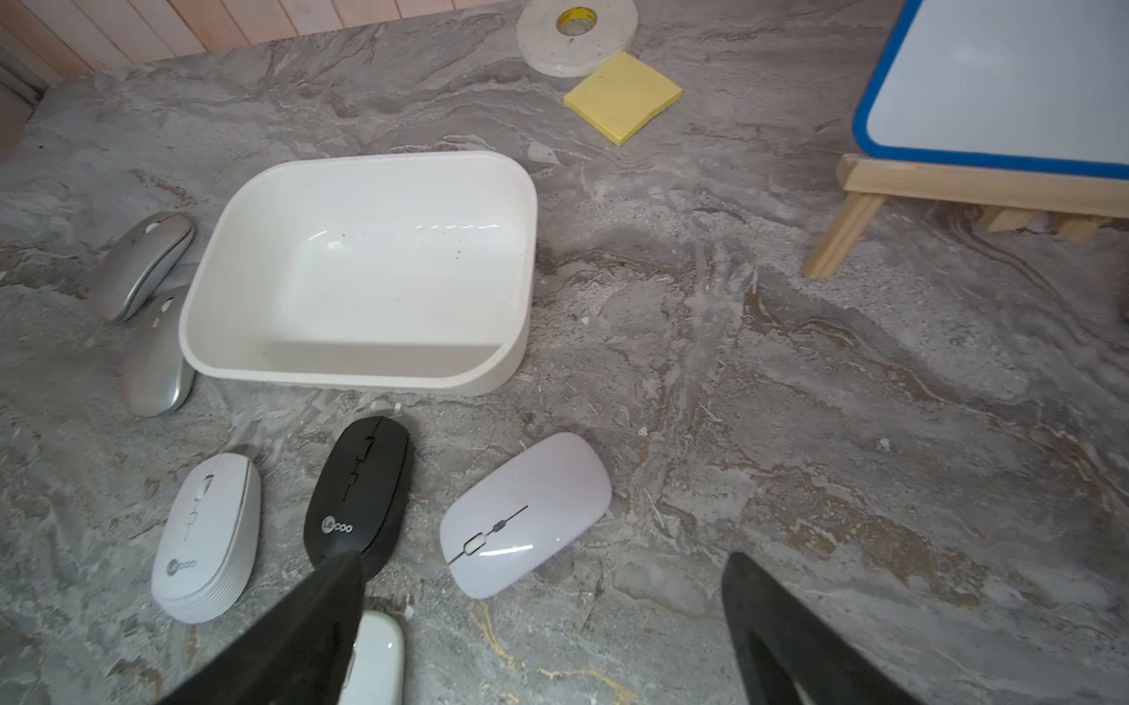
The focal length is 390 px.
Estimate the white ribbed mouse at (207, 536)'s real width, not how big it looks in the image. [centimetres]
The breadth of the white ribbed mouse at (207, 536) is about 6.3 cm.
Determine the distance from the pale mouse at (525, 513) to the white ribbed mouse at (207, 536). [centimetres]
Taking depth into account, the pale mouse at (525, 513) and the white ribbed mouse at (207, 536) are 21.2 cm apart.
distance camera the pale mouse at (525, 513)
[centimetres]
The z-distance from the camera to the pale mouse at (525, 513) is 23.9 cm.
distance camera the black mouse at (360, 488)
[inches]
The estimated depth of the black mouse at (360, 488) from the camera is 10.0 in.
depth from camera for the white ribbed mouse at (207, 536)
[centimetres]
The white ribbed mouse at (207, 536) is at a depth of 26.0 cm.
